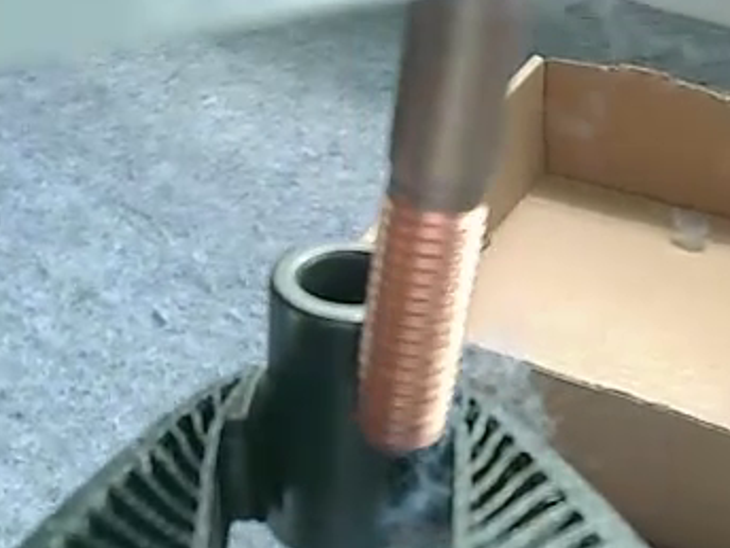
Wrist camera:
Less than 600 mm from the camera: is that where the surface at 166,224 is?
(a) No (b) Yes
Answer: (b) Yes
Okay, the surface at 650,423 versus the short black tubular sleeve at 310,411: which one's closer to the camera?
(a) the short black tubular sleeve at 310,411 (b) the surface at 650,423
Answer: (a) the short black tubular sleeve at 310,411
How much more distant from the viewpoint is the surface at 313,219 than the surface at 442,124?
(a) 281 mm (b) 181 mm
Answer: (a) 281 mm
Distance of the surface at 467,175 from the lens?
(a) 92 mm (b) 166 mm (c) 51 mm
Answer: (a) 92 mm
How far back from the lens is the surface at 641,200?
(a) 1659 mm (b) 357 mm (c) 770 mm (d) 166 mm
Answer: (b) 357 mm
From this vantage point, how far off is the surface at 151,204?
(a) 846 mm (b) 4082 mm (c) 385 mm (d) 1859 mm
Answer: (c) 385 mm
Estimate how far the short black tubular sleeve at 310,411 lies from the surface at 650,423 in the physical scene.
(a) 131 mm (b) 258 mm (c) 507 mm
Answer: (a) 131 mm
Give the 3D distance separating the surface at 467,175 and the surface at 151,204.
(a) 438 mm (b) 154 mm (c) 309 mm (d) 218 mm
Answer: (c) 309 mm
